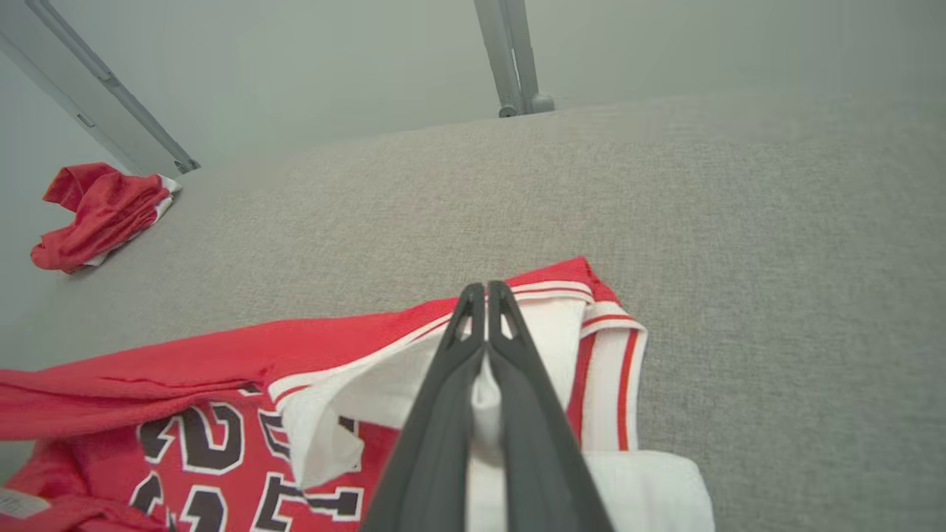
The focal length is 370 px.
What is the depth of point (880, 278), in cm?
15.6
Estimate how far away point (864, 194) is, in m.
0.18
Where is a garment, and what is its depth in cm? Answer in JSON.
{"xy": [120, 202], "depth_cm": 41.0}
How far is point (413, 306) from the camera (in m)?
0.22
